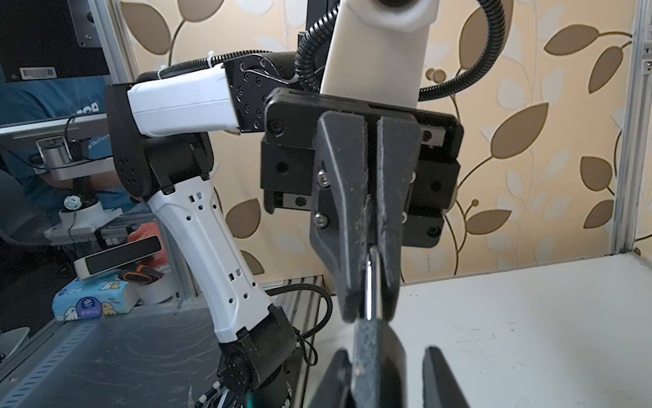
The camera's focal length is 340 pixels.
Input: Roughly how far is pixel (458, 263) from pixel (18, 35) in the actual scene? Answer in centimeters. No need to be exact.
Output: 99 cm.
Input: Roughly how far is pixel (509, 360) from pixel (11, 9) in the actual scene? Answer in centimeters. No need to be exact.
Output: 105 cm.
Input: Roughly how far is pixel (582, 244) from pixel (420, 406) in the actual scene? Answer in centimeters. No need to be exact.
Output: 92 cm.
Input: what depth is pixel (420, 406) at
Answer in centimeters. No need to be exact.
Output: 7 cm.
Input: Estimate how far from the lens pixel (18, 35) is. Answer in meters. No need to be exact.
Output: 0.73 m.
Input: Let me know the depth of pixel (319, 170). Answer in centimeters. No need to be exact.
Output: 16 cm.
